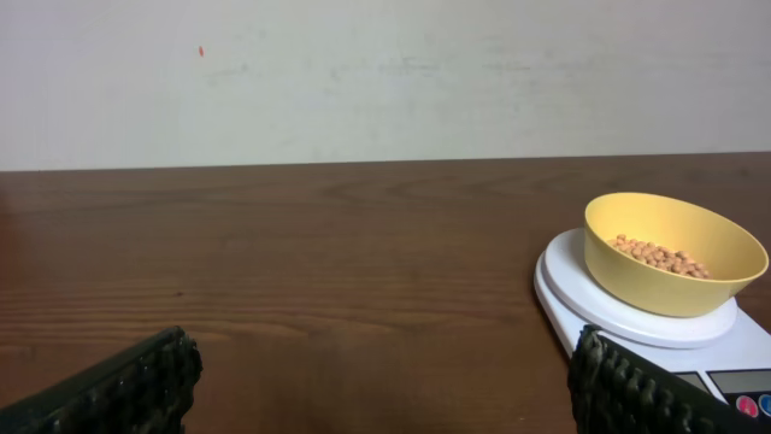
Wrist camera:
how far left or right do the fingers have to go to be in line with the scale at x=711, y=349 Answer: 23.1 cm to the right or so.
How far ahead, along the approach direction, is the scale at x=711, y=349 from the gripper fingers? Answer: About 13.7 cm.
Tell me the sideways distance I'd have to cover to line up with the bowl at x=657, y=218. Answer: Estimate: 23.7 cm to the right.
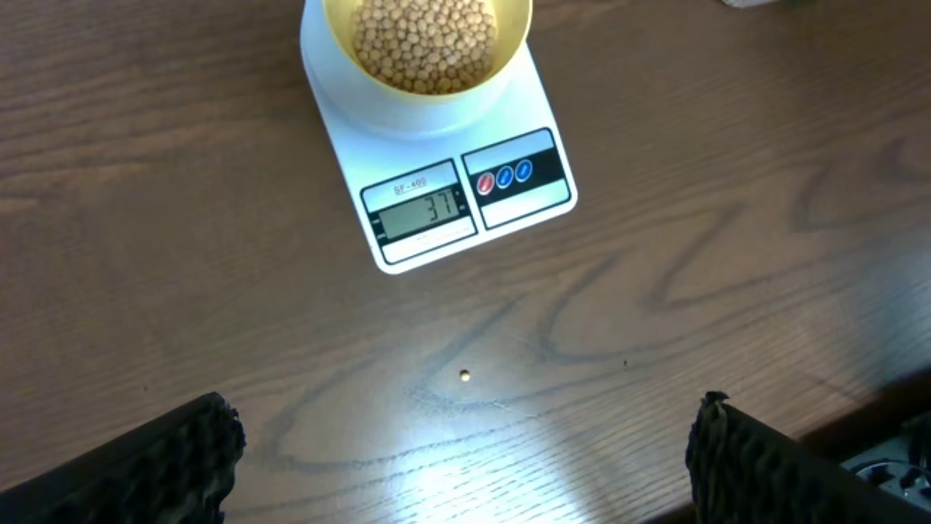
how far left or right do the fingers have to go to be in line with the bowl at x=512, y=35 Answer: 2.6 cm to the right or so.
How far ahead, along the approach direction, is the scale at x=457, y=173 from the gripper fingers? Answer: About 25.2 cm.
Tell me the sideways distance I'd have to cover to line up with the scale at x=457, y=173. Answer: Estimate: 0.8 cm to the left.
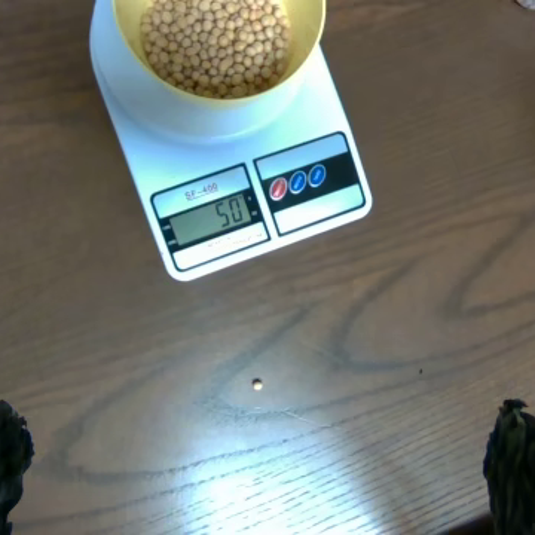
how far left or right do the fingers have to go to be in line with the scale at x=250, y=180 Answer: 0.8 cm to the left or so.
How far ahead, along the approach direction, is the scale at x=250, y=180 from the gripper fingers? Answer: About 25.2 cm.
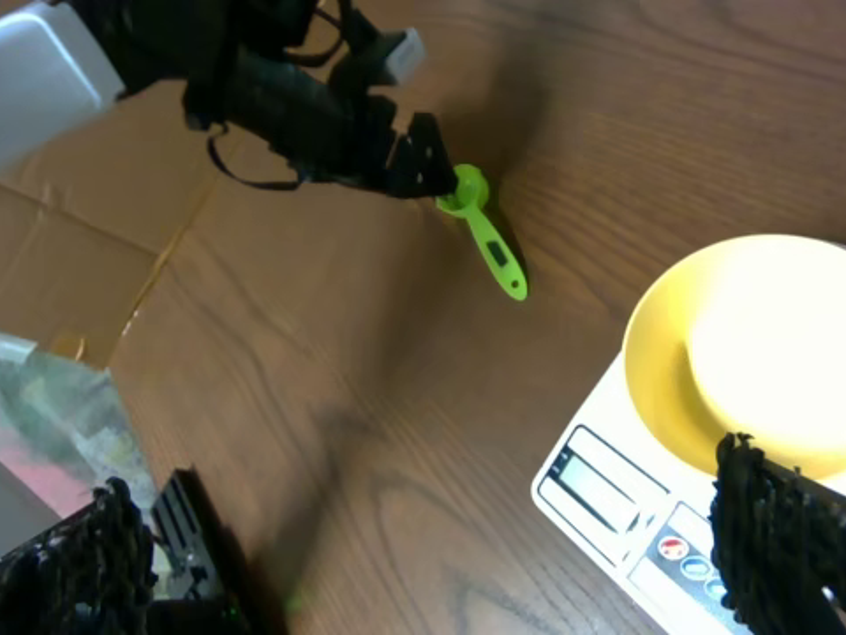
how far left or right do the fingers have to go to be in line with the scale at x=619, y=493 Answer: 12.3 cm to the right or so.
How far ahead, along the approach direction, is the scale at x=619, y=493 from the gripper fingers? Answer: About 19.1 cm.
